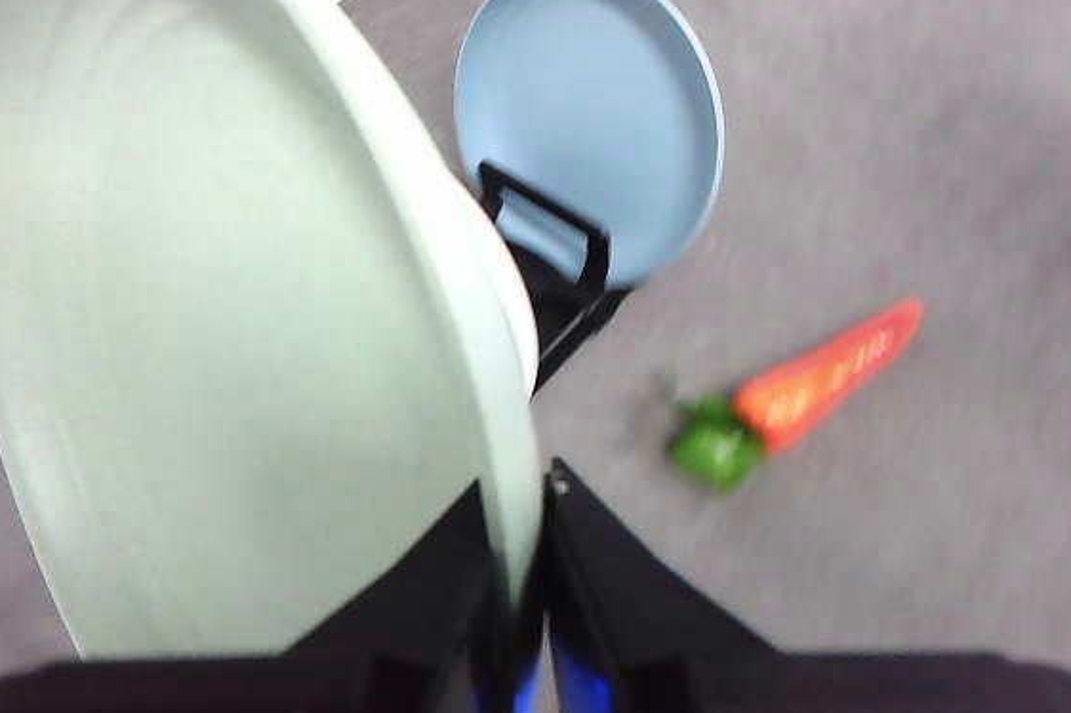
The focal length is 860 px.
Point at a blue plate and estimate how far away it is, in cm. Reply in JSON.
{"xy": [586, 94], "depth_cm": 53.3}
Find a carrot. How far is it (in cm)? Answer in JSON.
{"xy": [789, 399], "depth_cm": 48.3}
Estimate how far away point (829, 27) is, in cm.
69.9
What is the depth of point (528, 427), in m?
0.10
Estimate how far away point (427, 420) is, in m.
0.14
